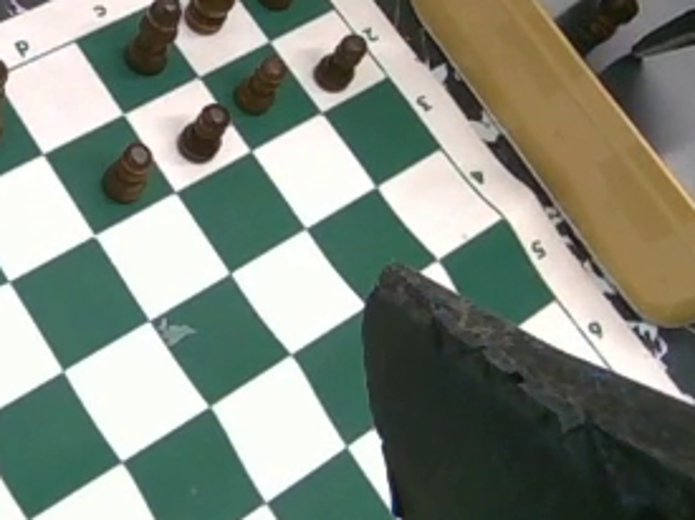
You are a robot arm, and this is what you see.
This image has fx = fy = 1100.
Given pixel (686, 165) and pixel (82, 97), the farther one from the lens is pixel (686, 165).
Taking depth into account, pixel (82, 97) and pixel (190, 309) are 0.092 meters apart.
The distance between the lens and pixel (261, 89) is 0.426 meters.
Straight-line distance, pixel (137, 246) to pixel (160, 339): 0.036 meters.
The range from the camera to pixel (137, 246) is 0.397 meters.
